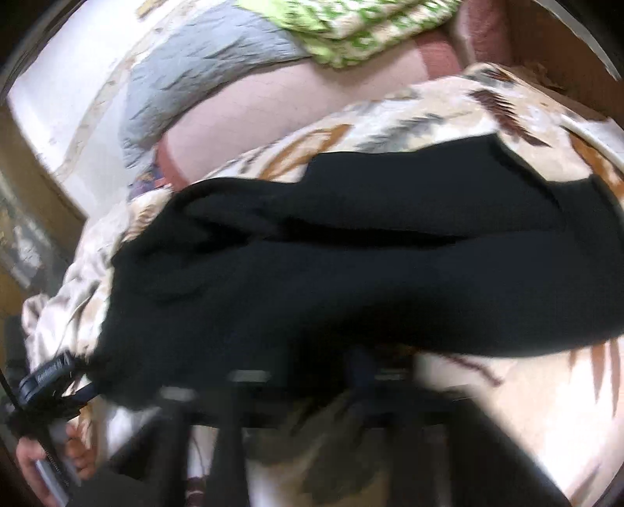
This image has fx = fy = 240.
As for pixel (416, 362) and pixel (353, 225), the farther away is pixel (353, 225).
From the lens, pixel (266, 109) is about 41.7 centimetres away.
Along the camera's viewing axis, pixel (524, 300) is 7.6 centimetres out.
